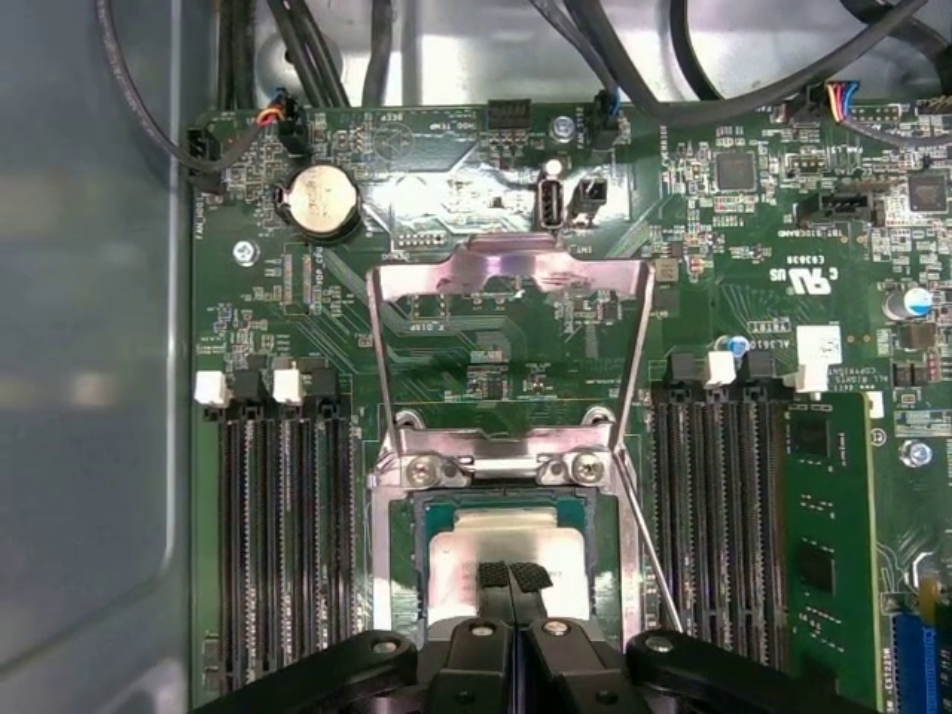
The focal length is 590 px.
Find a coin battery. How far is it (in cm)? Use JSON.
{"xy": [325, 203], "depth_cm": 16.9}
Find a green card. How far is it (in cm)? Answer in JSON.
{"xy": [824, 519], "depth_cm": 14.9}
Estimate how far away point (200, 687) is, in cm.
16.5
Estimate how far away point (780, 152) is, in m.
0.177
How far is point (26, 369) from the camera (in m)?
0.111
